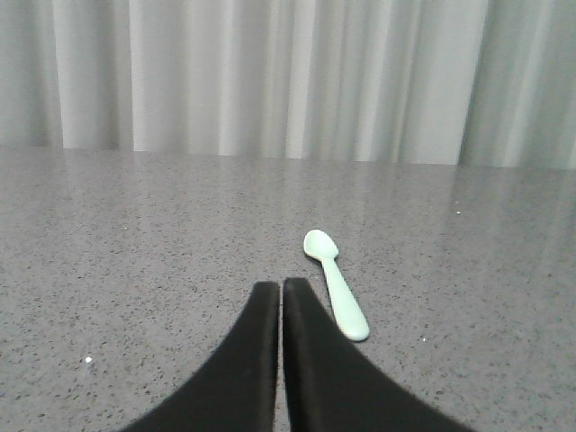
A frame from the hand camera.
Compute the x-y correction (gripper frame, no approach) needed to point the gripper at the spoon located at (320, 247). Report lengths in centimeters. Right by 4.5 centimeters; down by 12.8 centimeters.
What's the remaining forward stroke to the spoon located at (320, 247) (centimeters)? Approximately 27.2 centimeters.
